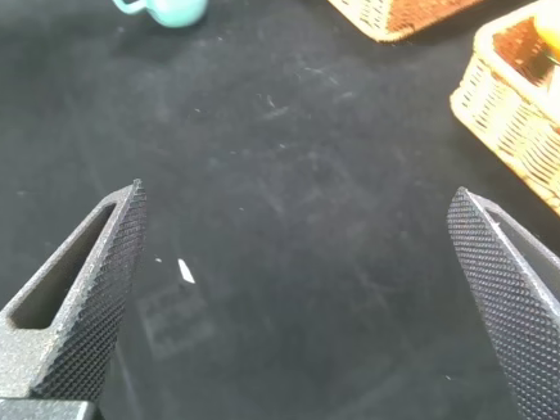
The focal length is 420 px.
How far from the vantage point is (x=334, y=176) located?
348 mm

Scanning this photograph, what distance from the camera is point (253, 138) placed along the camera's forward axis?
14.77 inches

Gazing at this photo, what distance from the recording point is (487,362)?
264mm

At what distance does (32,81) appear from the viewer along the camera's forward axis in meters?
0.437

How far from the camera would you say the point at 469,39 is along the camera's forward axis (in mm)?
418

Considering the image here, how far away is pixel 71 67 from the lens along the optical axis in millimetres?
443

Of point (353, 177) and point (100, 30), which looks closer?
point (353, 177)

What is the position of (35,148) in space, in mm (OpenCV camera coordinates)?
(-234, -59, 391)

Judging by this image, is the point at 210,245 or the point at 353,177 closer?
the point at 210,245

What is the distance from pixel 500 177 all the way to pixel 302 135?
0.164 metres

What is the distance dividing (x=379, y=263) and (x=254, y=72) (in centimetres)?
23.0

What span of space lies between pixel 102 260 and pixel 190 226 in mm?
235

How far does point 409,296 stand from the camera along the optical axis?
0.955 feet

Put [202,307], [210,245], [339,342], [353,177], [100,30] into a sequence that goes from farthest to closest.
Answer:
[100,30], [353,177], [210,245], [202,307], [339,342]

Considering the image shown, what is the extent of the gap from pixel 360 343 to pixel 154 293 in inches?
6.00

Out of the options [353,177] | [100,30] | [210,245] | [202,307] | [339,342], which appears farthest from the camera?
[100,30]

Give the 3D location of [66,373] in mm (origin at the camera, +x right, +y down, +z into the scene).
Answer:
(-42, 32, 80)

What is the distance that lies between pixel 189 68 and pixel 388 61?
19.9cm

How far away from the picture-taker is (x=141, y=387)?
0.274 m

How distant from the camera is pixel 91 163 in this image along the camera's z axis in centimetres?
37.5

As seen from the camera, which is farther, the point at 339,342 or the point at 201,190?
the point at 201,190

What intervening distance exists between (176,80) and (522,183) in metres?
0.326

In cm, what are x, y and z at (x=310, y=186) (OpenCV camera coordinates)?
(2.5, -1.9, 34.5)
